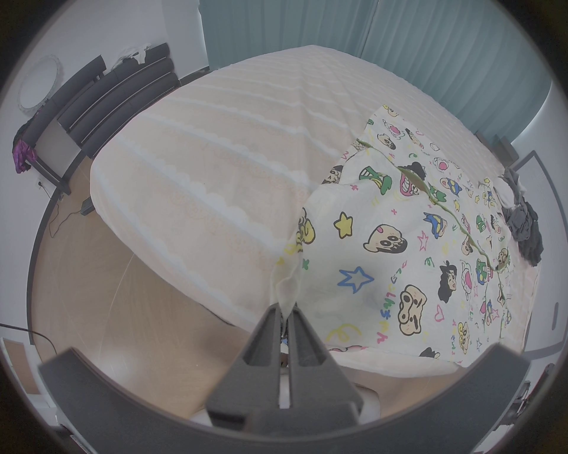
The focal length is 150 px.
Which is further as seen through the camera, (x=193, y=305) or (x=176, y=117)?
(x=193, y=305)

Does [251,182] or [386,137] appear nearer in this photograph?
[251,182]

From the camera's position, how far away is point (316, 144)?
195mm

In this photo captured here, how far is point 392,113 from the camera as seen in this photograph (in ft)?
0.869

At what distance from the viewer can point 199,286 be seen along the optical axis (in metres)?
0.137

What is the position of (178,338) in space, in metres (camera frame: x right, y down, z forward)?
(-0.393, 0.417, 0.423)

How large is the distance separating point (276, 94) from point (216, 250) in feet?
1.046

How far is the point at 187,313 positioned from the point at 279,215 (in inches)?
22.57

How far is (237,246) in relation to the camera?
0.459 feet

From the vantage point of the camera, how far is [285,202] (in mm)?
157

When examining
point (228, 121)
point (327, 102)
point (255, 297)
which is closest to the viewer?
point (255, 297)

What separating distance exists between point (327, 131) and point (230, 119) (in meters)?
0.155

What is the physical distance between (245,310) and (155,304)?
0.611 metres

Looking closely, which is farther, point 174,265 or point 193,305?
point 193,305

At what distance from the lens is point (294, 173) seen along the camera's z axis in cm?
17.2

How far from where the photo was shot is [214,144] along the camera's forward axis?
7.20 inches

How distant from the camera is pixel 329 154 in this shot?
0.191 m

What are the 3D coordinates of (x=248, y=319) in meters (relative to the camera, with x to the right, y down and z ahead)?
(-0.034, 0.088, 0.131)

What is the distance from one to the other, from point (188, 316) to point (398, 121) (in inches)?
33.90

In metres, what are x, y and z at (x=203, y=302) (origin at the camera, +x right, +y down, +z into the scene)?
(-0.085, 0.080, 0.141)

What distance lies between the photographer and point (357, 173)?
6.22 inches

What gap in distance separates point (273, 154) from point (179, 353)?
0.715 metres

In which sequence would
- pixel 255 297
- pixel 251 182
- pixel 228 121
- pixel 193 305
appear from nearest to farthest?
pixel 255 297
pixel 251 182
pixel 228 121
pixel 193 305
